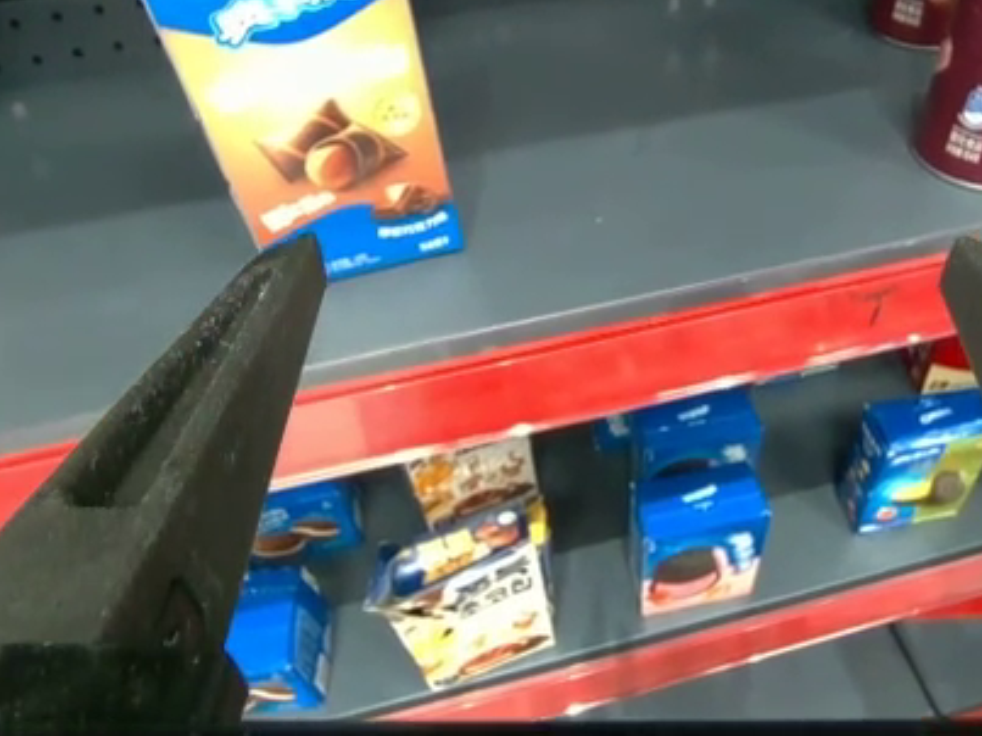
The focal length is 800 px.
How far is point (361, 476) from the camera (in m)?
0.756
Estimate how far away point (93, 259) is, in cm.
38.2
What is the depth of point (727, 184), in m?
0.398
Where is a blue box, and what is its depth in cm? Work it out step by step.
Position in the image: (291, 79)
Edges: (196, 116), (422, 66)
Span in the image = √((422 - 196)² + (116 - 66)²) = 231 px
True span ≈ 8.4 cm
Depth = focal length · true span / span in the image = 800 · 8.4 / 231 = 29.1 cm
